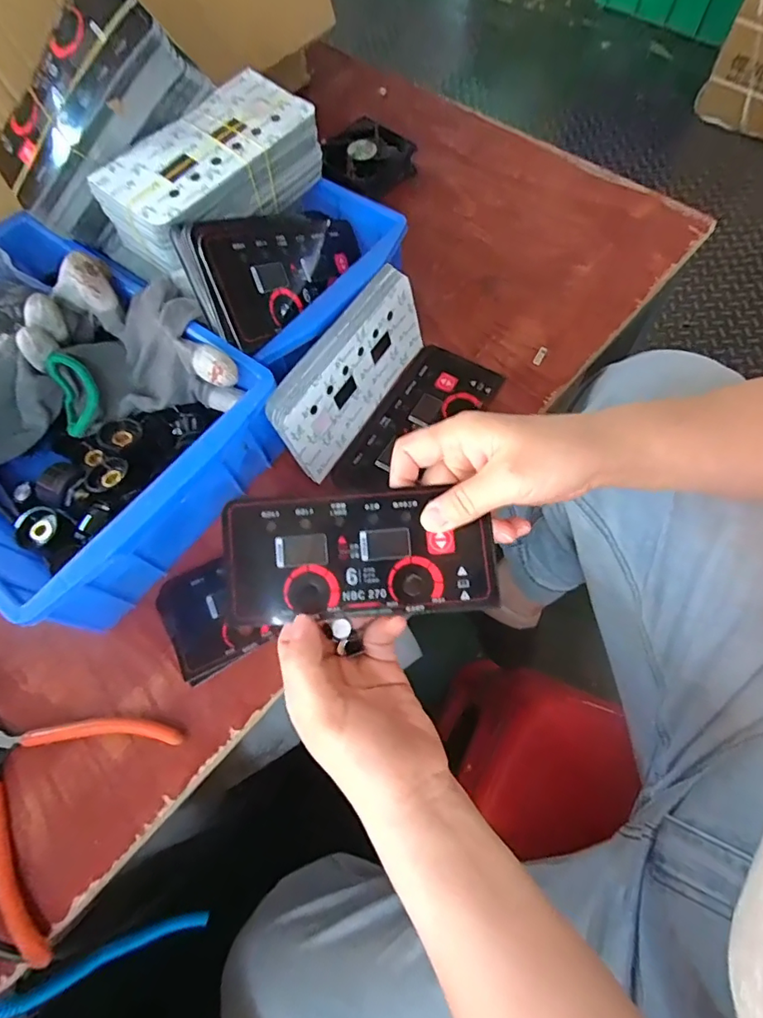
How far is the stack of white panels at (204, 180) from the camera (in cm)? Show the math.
Opposite edges: (120, 239), (314, 106)
True size ≈ 17.2 cm
Apparent size = √((314 - 120)² + (239 - 106)²) = 235 px
Focal length ≈ 500 px
Depth = focal length × true size / apparent size = 500 × 17.2 / 235 = 36.6 cm
